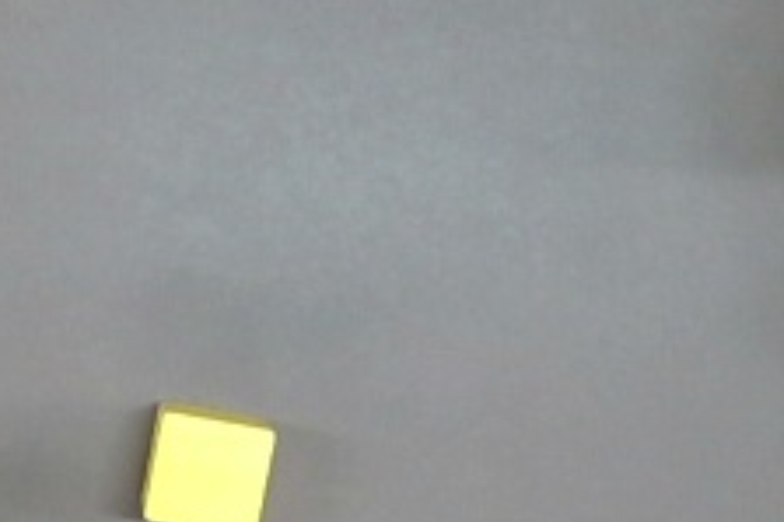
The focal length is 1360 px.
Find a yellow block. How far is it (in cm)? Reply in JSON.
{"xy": [211, 457], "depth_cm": 58.7}
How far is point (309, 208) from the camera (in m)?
0.618
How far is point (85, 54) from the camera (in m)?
0.603
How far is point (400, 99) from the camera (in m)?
0.613
